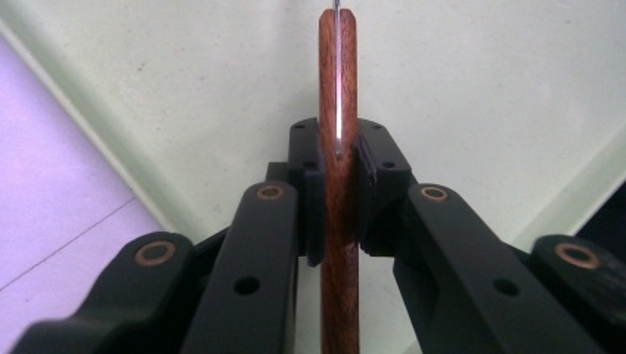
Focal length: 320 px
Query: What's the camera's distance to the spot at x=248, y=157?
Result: 4.5 in
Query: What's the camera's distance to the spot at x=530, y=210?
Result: 5.8 in
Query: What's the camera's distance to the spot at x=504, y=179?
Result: 5.7 in
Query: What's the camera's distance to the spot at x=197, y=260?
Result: 2.6 in
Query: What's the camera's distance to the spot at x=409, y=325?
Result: 5.1 in
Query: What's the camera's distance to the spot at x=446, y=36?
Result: 5.4 in
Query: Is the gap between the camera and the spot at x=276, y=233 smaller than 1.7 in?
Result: no
